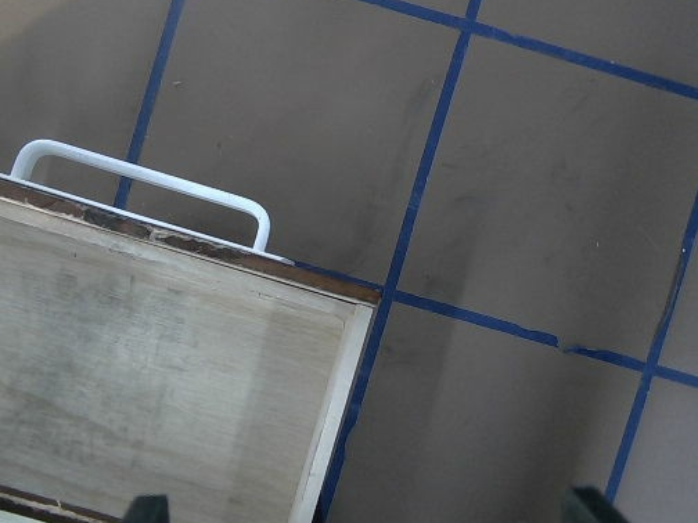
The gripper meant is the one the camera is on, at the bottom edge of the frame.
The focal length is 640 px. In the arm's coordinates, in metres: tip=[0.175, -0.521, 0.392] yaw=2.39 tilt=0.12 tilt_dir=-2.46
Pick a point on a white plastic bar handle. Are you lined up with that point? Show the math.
White plastic bar handle: pixel (38, 150)
Going straight down, the gripper lands at: (328, 361)
Offset right in the image ≈ -0.180 m
Offset up in the image ≈ 0.141 m
Image right, in the arm's axes = (cos(yaw), sin(yaw)) = (cos(2.39), sin(2.39)) = (-0.731, 0.683)
Image up, in the arm's axes = (-sin(yaw), cos(yaw)) = (-0.683, -0.731)
Move = offset right × image right + offset up × image up = -0.180 × (-0.731, 0.683) + 0.141 × (-0.683, -0.731) = (0.035, -0.226) m
Target = tip + move = (0.175, -0.521) + (0.035, -0.226) = (0.210, -0.747) m
Length of the move = √(0.035² + (-0.226)²) = 0.229 m
Lined up (within 0.02 m)? 0.229 ≥ 0.02, so no
